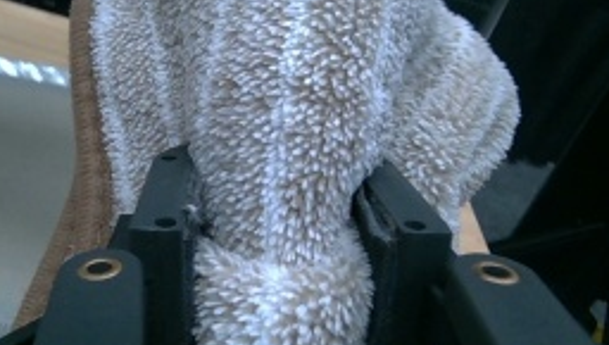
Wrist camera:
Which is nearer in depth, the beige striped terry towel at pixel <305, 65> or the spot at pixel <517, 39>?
the beige striped terry towel at pixel <305, 65>
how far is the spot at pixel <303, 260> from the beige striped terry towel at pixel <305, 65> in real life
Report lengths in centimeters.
~3.6 cm
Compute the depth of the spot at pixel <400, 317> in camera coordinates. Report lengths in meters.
~0.088 m
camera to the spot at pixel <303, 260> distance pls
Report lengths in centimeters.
~9.2 cm
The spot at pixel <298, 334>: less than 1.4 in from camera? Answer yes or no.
no
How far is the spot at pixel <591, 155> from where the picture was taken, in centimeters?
~121.5 cm
